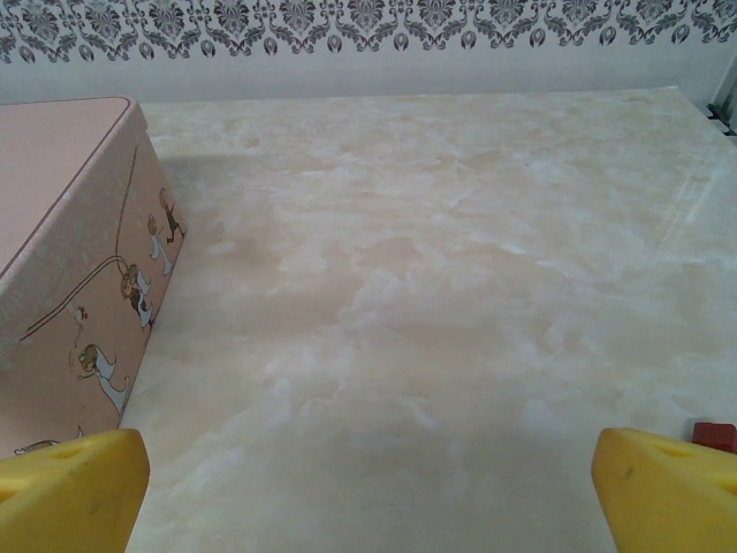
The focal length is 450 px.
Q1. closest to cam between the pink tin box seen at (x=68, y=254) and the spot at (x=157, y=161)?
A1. The pink tin box seen at (x=68, y=254)

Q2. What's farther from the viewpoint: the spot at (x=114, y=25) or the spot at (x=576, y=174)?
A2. The spot at (x=114, y=25)

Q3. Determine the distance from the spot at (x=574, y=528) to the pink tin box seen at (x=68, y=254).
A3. 21.2cm

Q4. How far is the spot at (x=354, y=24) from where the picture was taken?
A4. 39.6cm

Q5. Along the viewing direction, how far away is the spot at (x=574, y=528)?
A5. 16.1cm

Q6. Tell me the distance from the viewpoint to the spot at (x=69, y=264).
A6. 17.0cm

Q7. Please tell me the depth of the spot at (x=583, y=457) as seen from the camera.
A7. 17.8cm

